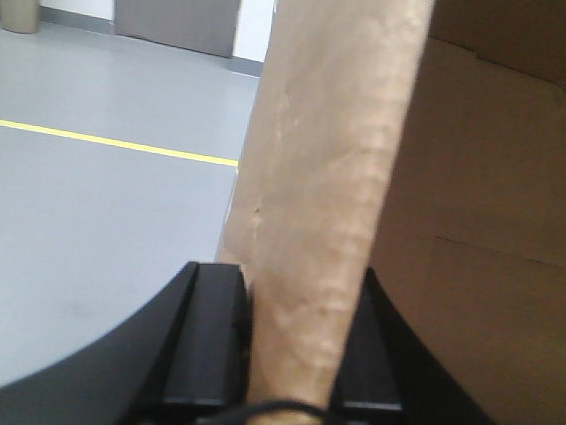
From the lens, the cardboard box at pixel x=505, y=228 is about 35.7 centimetres away.
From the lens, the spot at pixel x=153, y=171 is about 210.2 centimetres away.
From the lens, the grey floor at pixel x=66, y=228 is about 155.5 centimetres away.
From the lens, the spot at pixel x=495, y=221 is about 35.5 centimetres away.
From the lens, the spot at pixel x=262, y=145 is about 17.1 centimetres away.
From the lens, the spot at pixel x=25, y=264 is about 144.5 centimetres away.
